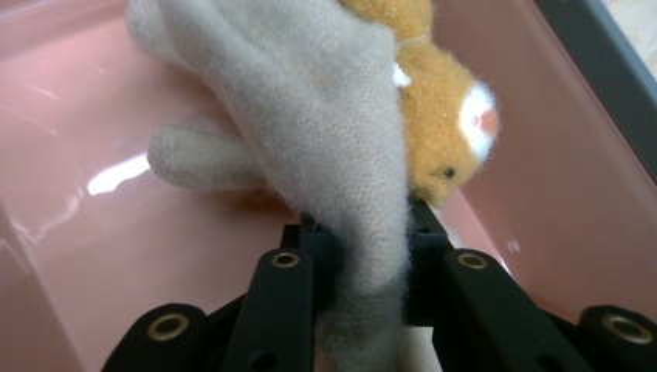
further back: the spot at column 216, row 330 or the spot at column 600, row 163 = spot at column 600, row 163
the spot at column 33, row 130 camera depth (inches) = 5.6
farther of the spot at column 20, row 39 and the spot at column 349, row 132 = spot at column 20, row 39
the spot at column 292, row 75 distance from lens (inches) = 3.4
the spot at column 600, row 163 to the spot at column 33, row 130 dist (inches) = 8.6
